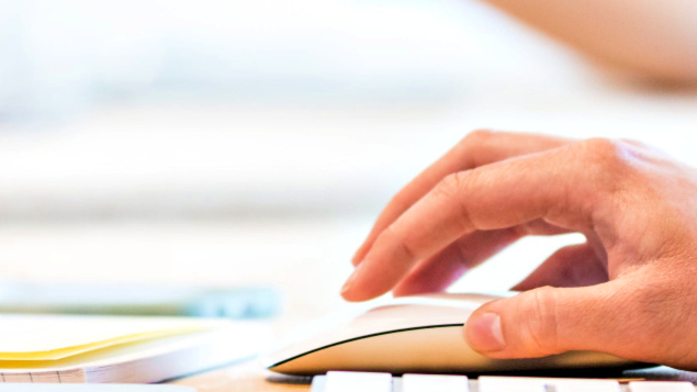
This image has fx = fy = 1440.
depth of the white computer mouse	42.3 cm.
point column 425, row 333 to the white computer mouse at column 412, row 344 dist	0.5 cm.
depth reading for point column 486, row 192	44.3 cm.
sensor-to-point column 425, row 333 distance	42.3 cm.
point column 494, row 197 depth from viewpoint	44.2 cm.
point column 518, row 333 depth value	40.8 cm.
